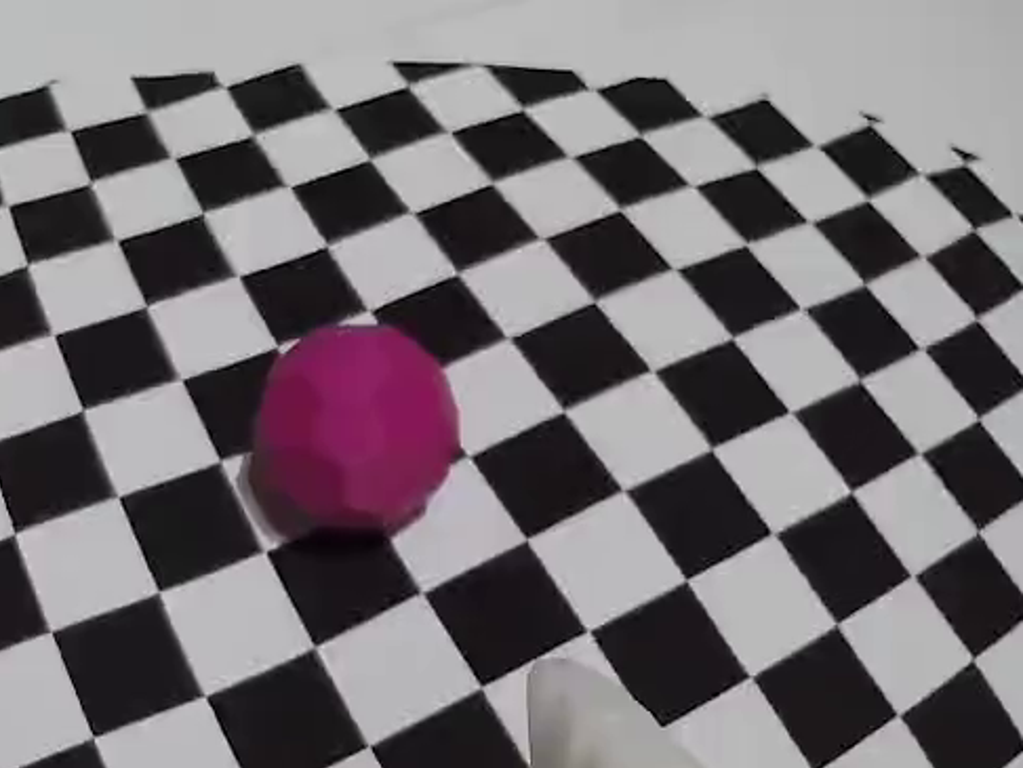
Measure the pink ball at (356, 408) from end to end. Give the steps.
Actual span ≈ 3.2 cm
Opposite edges: (356, 327), (356, 529)
Apparent span = 529 - 327 = 202 px
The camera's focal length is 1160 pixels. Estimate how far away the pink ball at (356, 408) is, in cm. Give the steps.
Depth = focal length × actual span / apparent span = 1160 × 3.2 / 202 = 18.4 cm
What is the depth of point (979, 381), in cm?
22.0
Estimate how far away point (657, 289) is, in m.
0.229
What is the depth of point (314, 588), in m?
0.194
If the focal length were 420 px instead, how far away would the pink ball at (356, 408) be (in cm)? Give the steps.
Depth = focal length × actual span / apparent span = 420 × 3.2 / 202 = 6.7 cm
